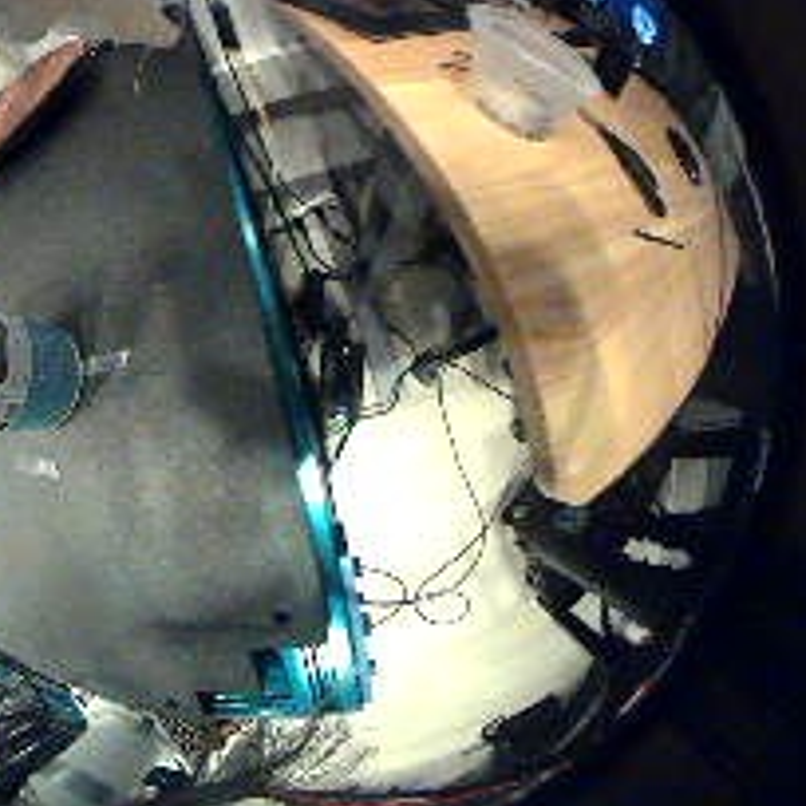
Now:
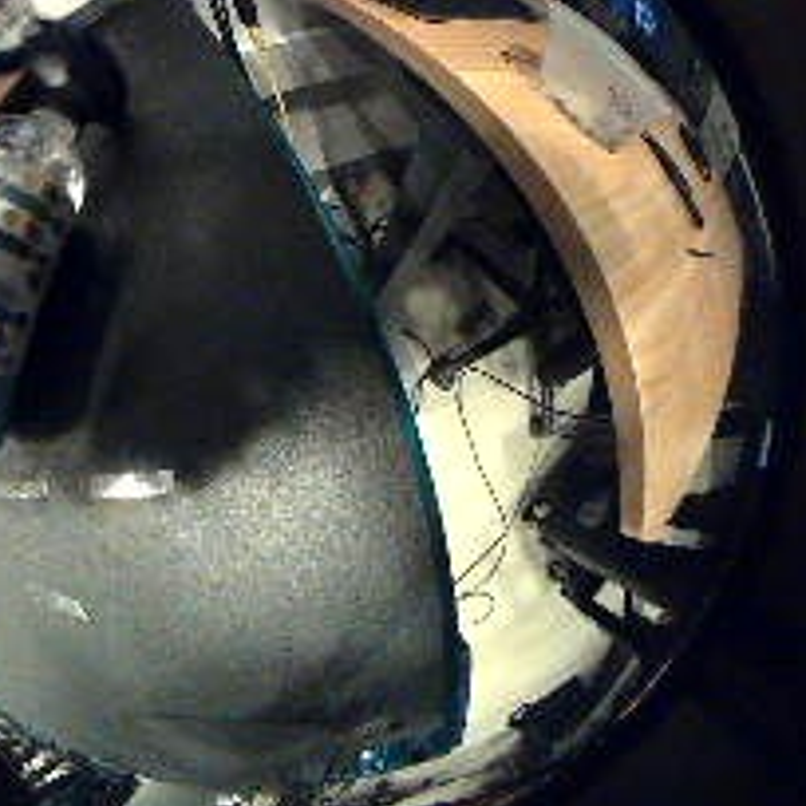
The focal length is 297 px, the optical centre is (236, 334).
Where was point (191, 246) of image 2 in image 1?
[155, 219]
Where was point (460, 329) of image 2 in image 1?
[446, 328]
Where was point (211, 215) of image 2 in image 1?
[169, 200]
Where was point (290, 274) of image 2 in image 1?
[208, 234]
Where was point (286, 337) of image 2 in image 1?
[200, 270]
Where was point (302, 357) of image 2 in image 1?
[207, 281]
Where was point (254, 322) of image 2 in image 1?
[184, 261]
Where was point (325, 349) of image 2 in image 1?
[221, 276]
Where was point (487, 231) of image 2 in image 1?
hidden
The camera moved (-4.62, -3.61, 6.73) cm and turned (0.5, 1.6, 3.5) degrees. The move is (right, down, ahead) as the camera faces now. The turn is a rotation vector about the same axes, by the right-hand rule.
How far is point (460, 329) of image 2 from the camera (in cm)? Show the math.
Same point in image 1: (446, 328)
Lens distortion: too large to triangulate
Estimated depth ≈ 78.4 cm
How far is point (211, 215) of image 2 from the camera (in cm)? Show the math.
Same point in image 1: (169, 200)
Lens distortion: too large to triangulate
Estimated depth ≈ 12.4 cm
